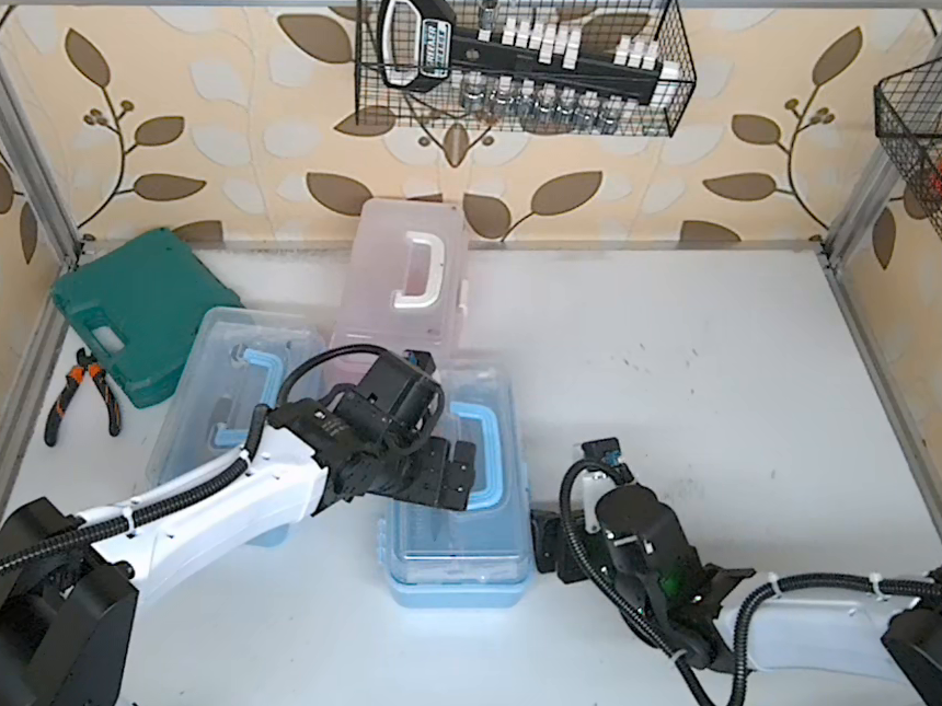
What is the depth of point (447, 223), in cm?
109.8
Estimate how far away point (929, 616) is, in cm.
47.3
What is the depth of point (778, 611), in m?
0.61
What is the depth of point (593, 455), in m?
0.81
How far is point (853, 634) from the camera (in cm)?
52.1
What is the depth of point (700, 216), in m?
1.21
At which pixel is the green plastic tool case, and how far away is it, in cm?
(153, 293), 111.2 cm
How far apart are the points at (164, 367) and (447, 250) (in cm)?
39.3
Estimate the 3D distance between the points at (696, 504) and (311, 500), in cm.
57.2
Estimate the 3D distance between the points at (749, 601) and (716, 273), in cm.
68.9
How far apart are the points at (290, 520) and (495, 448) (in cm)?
33.2
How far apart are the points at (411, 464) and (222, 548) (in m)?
0.25
